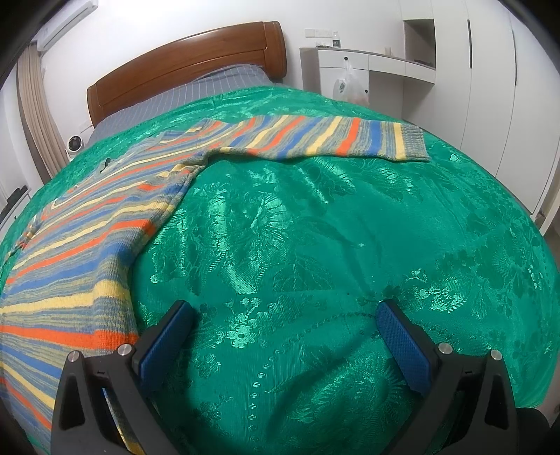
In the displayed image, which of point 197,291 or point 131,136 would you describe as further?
point 131,136

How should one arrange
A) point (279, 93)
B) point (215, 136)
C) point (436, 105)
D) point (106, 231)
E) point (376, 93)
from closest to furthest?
point (106, 231), point (215, 136), point (279, 93), point (436, 105), point (376, 93)

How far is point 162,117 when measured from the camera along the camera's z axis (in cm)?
67.1

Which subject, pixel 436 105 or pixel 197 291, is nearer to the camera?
pixel 197 291

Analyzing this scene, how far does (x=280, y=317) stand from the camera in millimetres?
92

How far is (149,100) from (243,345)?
183.5 centimetres

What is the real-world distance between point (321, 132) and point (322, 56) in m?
1.480

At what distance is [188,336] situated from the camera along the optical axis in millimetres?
91

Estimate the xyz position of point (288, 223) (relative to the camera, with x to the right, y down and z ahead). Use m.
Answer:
(0.003, -0.010, 0.133)

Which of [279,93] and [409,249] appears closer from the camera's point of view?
[409,249]

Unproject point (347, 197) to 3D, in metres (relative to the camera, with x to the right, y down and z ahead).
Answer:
(0.045, -0.029, 0.144)

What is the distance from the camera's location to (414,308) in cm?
8.7

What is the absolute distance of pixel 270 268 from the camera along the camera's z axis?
0.110 meters

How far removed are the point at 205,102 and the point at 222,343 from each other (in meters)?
1.009

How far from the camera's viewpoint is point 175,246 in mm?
128

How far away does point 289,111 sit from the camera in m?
0.313

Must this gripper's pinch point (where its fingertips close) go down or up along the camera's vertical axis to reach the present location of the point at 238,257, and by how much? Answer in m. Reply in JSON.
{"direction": "up", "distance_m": 0.027}

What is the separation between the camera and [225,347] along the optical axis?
8.6cm

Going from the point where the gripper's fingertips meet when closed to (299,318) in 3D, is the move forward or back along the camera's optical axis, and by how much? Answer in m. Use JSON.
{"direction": "back", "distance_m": 0.039}

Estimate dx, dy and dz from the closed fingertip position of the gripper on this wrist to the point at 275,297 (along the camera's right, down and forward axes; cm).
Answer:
(-0.5, -0.9, -3.0)

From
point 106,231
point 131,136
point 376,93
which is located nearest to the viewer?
point 106,231

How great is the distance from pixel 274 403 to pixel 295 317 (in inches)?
1.55

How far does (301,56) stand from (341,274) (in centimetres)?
210.1

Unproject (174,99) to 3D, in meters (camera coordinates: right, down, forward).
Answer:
(-0.728, -0.935, 1.083)

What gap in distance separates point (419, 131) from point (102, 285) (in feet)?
1.065

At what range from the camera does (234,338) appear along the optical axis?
88mm

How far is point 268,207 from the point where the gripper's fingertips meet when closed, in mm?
62
